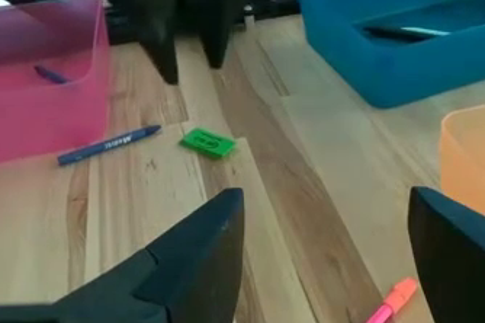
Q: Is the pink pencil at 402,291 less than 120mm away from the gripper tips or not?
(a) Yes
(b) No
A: (b)
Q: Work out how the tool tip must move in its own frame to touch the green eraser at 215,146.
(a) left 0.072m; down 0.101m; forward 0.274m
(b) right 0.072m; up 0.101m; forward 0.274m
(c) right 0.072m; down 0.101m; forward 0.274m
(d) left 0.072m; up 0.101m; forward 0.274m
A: (a)
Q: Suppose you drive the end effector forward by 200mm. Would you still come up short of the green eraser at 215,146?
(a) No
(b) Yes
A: (b)
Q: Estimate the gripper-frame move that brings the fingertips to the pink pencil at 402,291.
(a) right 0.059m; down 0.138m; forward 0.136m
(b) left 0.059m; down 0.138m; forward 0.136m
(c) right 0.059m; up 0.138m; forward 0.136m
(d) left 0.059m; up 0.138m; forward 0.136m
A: (a)
